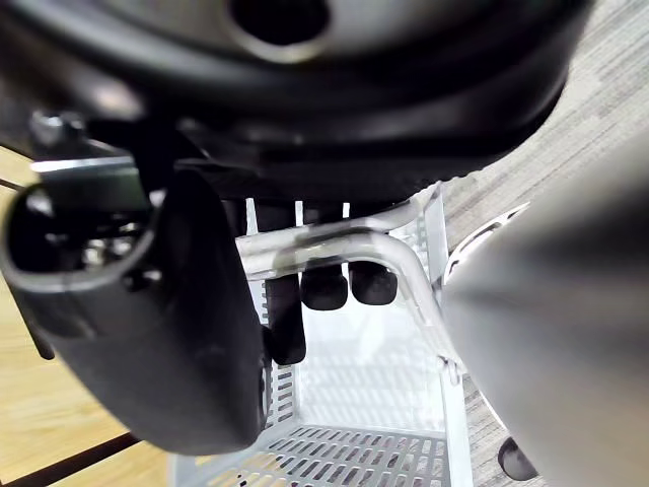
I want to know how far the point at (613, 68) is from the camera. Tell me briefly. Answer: Relative to the camera, the point at (613, 68) sits at a depth of 0.561 metres.
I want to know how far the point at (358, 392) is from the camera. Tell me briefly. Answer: Relative to the camera, the point at (358, 392) sits at a depth of 0.374 metres.
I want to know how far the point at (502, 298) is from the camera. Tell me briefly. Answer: Relative to the camera, the point at (502, 298) sits at a depth of 0.143 metres.
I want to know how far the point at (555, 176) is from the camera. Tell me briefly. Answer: Relative to the camera, the point at (555, 176) sits at a depth of 0.582 metres.
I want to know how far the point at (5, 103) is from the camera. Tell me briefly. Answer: Relative to the camera, the point at (5, 103) sits at a depth of 0.043 metres.
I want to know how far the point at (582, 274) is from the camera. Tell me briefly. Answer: Relative to the camera, the point at (582, 274) sits at a depth of 0.067 metres.
